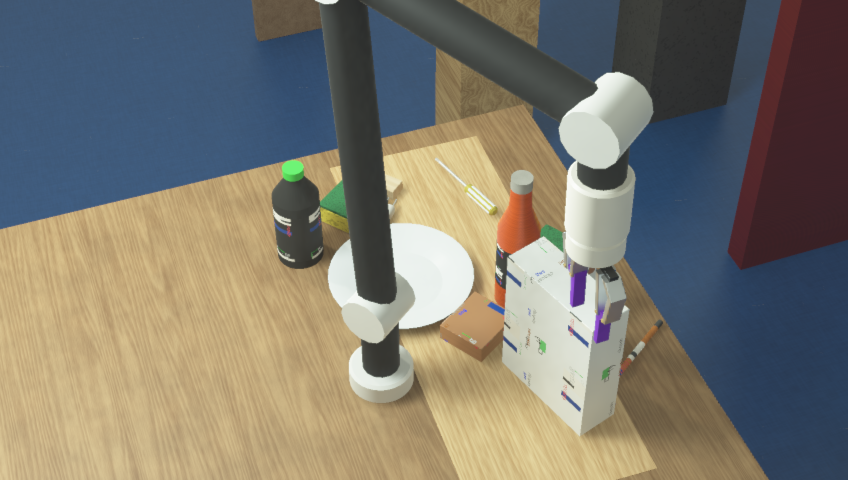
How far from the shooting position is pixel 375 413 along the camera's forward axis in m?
1.85

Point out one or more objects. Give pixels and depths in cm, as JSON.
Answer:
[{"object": "pen", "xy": [640, 346], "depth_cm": 191.8}]

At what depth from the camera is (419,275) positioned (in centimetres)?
202.2

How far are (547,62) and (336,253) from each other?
0.74 metres

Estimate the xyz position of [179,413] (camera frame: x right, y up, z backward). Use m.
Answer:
(-0.327, -0.232, -1.850)

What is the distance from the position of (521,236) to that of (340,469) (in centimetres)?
39.6

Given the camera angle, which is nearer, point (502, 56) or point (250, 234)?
point (502, 56)

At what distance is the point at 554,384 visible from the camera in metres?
1.81

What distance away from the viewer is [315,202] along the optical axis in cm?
196.8

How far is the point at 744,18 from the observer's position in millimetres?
4009

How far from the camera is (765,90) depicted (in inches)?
116.79

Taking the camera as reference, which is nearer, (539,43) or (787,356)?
(787,356)

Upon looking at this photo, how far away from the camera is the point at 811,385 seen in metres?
3.04

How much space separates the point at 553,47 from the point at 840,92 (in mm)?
1103

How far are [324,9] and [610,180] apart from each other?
0.35 m

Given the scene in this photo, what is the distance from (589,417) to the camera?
71.02 inches

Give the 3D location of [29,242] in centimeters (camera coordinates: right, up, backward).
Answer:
(-59.4, -0.4, -208.1)

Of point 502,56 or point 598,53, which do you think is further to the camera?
point 598,53
